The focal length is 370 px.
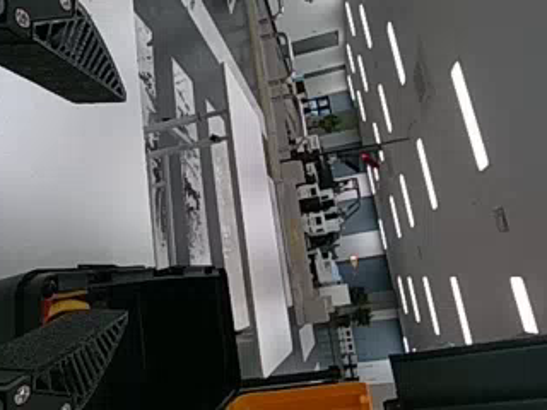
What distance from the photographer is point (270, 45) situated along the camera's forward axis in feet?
25.55

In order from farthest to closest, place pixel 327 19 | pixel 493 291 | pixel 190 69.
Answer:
pixel 327 19
pixel 493 291
pixel 190 69

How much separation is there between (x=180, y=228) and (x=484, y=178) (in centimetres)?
343.4

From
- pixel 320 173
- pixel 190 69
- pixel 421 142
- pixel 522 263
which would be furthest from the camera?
pixel 320 173

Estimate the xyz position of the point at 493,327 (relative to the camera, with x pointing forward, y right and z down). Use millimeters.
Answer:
(4635, 2699, 1510)

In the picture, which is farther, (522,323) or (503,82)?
(522,323)

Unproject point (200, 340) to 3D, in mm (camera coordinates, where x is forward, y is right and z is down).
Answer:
(538, -106, 198)

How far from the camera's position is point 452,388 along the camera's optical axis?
1.43m

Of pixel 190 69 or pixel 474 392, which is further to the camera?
pixel 190 69

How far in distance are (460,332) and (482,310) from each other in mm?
1351

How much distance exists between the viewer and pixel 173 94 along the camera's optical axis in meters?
2.81

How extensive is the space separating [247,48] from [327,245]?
207.24 inches

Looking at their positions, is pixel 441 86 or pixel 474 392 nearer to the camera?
pixel 474 392

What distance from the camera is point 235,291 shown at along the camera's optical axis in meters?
3.44

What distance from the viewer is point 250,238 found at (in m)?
1.37

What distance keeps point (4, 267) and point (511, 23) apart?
12.831 ft

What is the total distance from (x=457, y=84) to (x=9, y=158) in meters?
4.78

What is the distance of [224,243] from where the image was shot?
340.2cm

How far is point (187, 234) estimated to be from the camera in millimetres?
2612

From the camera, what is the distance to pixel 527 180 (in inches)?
130.33

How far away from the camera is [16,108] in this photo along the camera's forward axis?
407mm

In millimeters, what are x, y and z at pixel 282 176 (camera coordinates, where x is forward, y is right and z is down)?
(6985, 165, -527)

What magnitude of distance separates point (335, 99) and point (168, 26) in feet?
21.54
